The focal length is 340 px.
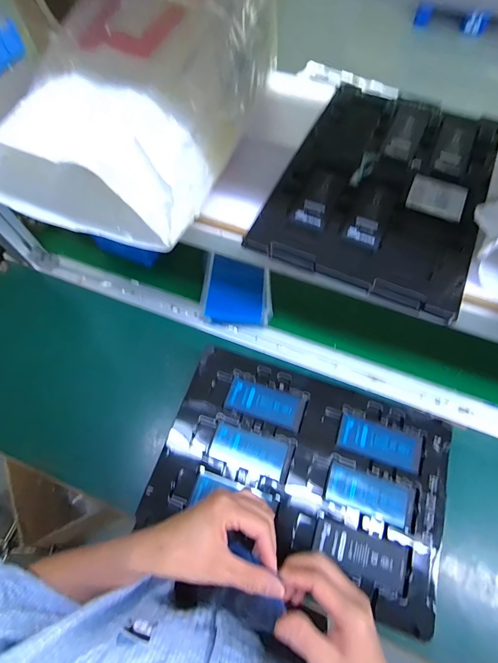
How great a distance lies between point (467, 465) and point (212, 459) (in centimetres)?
38.0

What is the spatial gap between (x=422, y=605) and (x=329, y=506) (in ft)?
0.410

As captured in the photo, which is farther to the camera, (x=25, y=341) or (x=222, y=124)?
(x=25, y=341)

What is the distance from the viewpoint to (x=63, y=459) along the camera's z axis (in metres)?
0.704

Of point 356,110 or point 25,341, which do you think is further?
point 25,341

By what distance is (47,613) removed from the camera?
1.028 feet

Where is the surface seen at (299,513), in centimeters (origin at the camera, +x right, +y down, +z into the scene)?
(5.7, 20.8, 38.6)

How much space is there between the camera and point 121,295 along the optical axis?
2.071ft

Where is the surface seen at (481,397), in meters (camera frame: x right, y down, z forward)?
(0.362, 0.102, 0.528)

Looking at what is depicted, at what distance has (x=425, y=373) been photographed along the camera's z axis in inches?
21.66

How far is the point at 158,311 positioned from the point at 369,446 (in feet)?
1.349

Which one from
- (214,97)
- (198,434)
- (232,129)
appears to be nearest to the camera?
(214,97)

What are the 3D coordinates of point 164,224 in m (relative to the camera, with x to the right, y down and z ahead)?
(-0.085, -0.107, 0.339)

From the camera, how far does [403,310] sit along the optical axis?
1.148 ft

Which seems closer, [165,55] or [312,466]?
[165,55]

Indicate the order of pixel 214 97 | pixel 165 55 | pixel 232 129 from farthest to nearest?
1. pixel 232 129
2. pixel 214 97
3. pixel 165 55

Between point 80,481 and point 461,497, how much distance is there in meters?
0.688

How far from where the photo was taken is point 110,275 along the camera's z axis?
643mm

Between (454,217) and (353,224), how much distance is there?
4.38 inches

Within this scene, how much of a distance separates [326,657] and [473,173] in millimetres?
518

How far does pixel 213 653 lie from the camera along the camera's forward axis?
28.8 cm

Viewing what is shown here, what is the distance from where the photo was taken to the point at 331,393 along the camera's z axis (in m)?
0.444

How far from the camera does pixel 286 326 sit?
613mm
